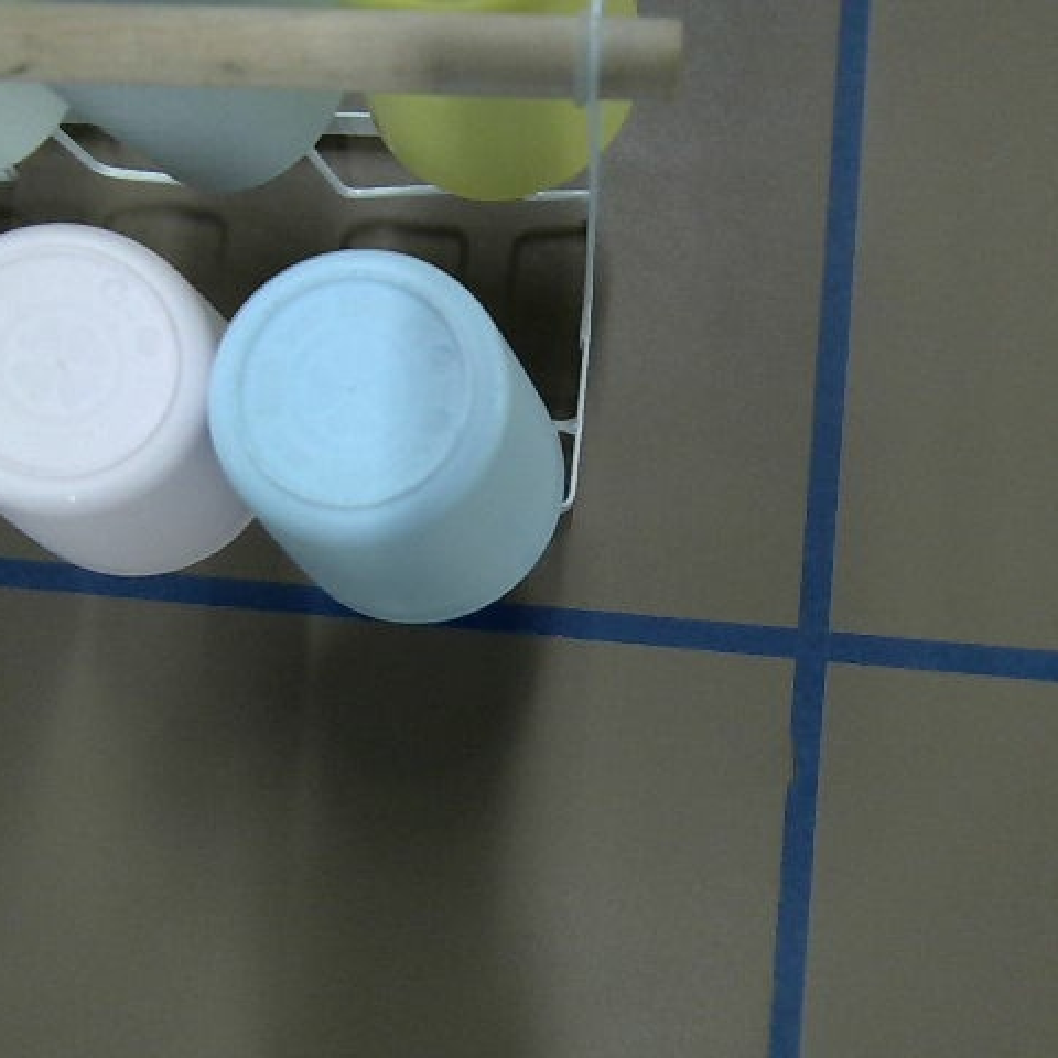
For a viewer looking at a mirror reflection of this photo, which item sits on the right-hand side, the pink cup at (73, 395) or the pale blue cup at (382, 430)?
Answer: the pink cup
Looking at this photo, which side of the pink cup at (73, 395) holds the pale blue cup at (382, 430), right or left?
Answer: right
